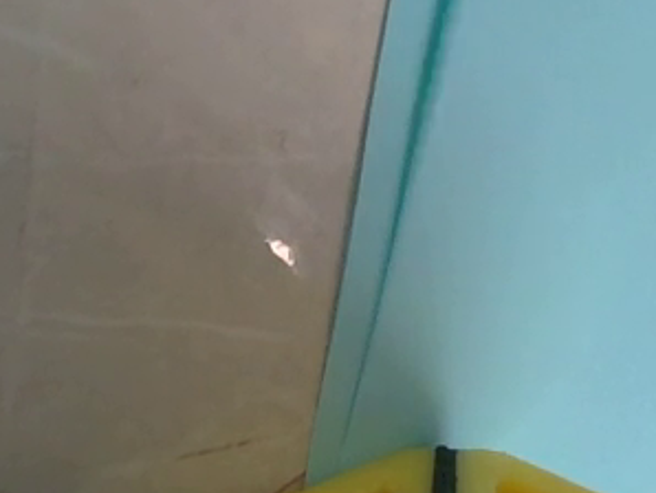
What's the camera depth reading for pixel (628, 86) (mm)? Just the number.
91
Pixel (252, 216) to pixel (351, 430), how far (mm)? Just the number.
27
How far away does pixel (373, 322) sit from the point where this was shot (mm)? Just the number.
81
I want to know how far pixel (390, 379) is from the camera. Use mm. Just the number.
86
